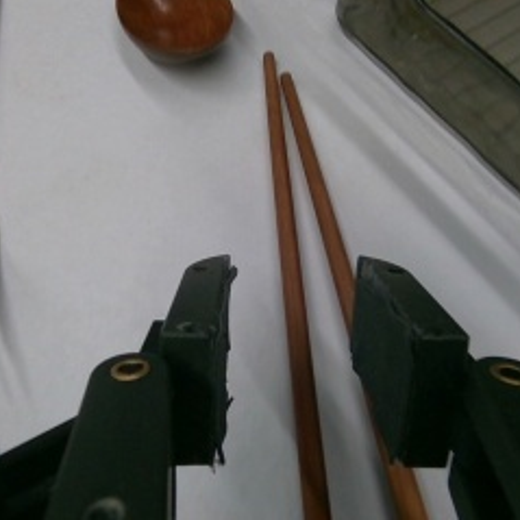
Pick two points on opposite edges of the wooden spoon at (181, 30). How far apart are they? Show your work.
True size ~ 3.9 cm
Endpoints: (125, 30), (229, 30)
Apparent size = 229 - 125 = 104 px
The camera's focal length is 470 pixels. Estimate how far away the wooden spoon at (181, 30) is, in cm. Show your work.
Distance from the camera = focal length * true size / apparent size = 470 * 3.9 / 104 = 17.6 cm
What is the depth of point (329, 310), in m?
0.139
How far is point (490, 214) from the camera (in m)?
0.153
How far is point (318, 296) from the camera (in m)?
0.140
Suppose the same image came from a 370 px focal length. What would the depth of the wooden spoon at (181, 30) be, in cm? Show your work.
Distance from the camera = focal length * true size / apparent size = 370 * 3.9 / 104 = 13.9 cm
